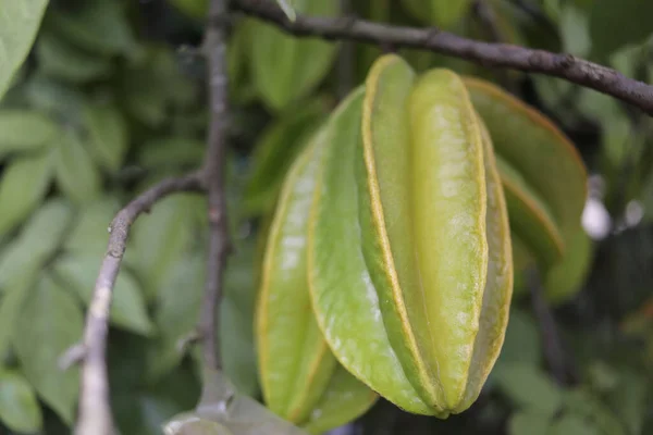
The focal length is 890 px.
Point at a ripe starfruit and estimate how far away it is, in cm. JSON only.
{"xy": [409, 241], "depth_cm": 25.9}
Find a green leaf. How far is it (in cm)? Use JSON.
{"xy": [49, 345], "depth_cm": 34.1}
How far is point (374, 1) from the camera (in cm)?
39.6
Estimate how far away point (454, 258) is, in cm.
24.9
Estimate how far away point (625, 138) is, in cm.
41.3
